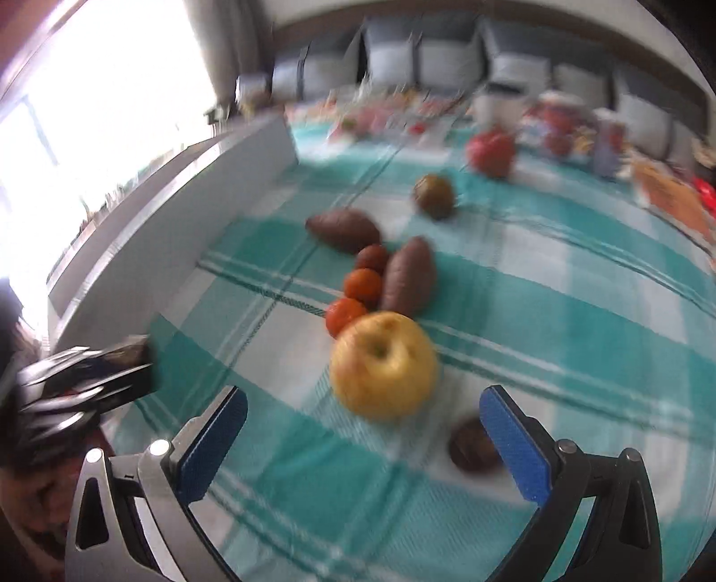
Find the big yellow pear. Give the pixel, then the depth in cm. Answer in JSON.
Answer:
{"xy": [384, 365], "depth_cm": 13.5}

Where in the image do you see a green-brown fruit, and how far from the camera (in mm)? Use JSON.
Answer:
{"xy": [433, 196], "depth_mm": 238}

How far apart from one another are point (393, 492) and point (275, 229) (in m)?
0.28

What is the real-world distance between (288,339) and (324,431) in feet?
0.26

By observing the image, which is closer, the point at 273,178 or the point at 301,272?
the point at 301,272

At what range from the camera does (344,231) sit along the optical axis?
0.766 feet

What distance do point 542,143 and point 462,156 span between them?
150 millimetres

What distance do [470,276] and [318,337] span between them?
0.13 m

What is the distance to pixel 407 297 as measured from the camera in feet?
0.60

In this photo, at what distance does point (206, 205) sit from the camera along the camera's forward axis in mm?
287

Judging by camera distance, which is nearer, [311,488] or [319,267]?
[311,488]

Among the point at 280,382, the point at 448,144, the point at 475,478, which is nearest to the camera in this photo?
the point at 475,478

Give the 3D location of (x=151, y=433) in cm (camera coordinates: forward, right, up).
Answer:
(17.6, -19.1, -11.3)

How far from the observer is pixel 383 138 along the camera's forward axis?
0.39 meters

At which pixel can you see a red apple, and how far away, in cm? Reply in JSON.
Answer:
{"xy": [490, 152], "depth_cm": 26.4}

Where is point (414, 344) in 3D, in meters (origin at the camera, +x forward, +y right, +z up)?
(0.140, 0.027, -0.018)

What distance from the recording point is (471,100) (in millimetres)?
743

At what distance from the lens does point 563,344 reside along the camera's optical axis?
165 millimetres

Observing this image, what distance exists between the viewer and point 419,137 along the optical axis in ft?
1.18

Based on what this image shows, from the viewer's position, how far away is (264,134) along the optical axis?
32.6 cm
